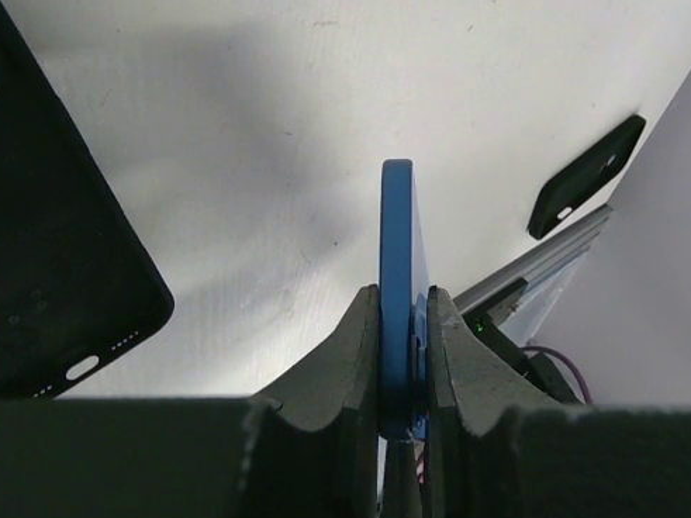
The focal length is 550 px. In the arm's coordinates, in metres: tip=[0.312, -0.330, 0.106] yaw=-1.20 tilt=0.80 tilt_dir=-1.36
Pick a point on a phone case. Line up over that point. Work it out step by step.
Phone case: at (28, 197)
Going straight down, the gripper lands at: (220, 129)
Offset right in the picture ~ -0.057 m
Offset up in the picture ~ 0.016 m (measured in the arm's xy plane; from this camera angle, the point appears below the landing spot)
Picture right, in the arm's axes = (cos(yaw), sin(yaw)) = (cos(-1.20), sin(-1.20)) = (0.362, -0.932)
Picture up, in the arm's axes = (-sin(yaw), cos(yaw)) = (0.932, 0.362)
Move = offset right * picture right + offset up * picture up = -0.057 * (0.362, -0.932) + 0.016 * (0.932, 0.362) = (-0.006, 0.059) m
Goal = tip + move = (0.312, -0.330) + (-0.006, 0.059) = (0.306, -0.271) m
Distance to move = sqrt((-0.006)**2 + 0.059**2) = 0.059 m
Already lined up (within 0.02 m)? 0.059 >= 0.02, so no
